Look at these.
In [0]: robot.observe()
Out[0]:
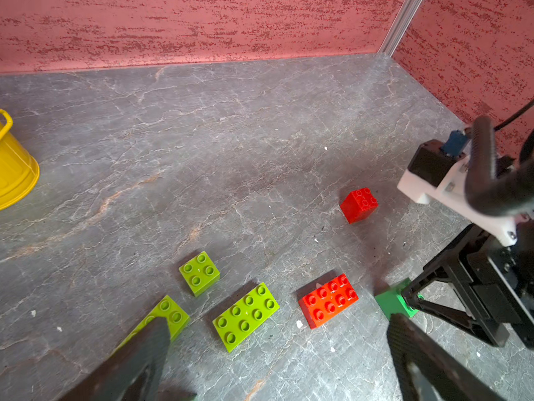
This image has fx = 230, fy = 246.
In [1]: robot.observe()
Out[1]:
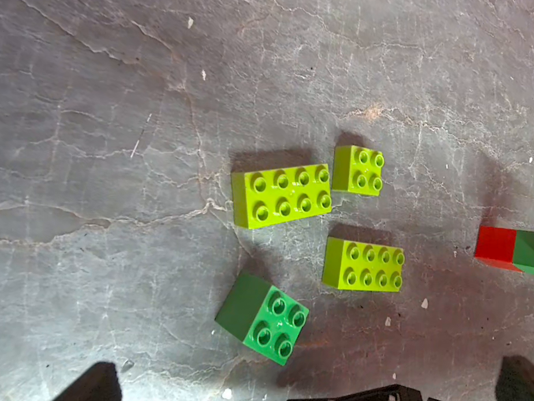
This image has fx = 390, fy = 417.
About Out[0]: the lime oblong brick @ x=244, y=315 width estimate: 3 cm.
